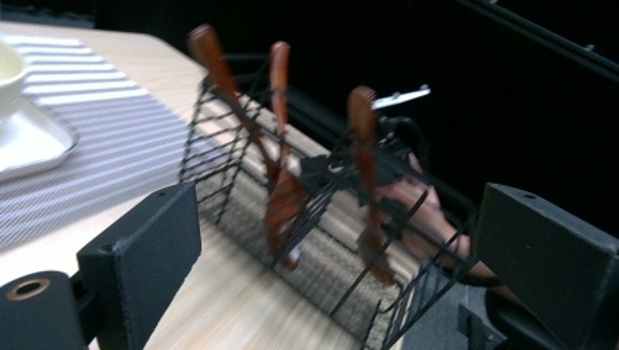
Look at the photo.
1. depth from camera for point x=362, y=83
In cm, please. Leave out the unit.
129.8
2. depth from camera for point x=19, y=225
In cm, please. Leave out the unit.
21.1
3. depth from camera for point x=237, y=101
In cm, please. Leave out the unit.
21.2
